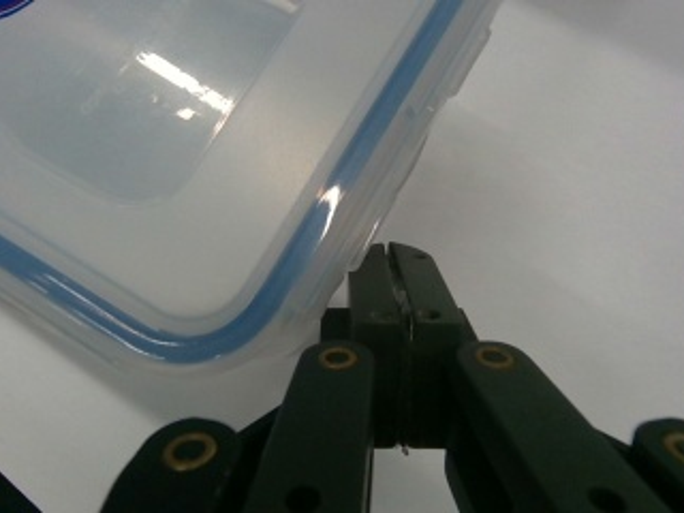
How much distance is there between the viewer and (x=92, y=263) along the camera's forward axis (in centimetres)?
15.7

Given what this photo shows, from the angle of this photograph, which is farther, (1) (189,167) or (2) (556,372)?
(1) (189,167)

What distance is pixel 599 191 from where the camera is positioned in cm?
14.7

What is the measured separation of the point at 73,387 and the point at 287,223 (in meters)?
0.083

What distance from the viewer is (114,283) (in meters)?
0.152

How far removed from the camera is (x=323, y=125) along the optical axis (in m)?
0.161

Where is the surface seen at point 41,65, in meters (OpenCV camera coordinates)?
(-0.112, -0.071, 0.172)

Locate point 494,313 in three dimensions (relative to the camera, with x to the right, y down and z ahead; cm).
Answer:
(4.6, 1.7, 13.9)

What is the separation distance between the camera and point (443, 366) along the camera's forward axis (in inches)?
3.16

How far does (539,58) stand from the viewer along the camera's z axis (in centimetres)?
16.1

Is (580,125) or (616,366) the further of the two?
(580,125)

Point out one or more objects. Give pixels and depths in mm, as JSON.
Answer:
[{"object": "container", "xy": [161, 182], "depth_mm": 160}]

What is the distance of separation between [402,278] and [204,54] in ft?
0.407

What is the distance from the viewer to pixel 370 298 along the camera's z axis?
0.299 feet

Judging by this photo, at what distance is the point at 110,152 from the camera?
16.4cm

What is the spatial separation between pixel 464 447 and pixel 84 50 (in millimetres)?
187

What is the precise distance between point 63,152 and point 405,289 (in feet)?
0.457

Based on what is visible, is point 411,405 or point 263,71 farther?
point 263,71
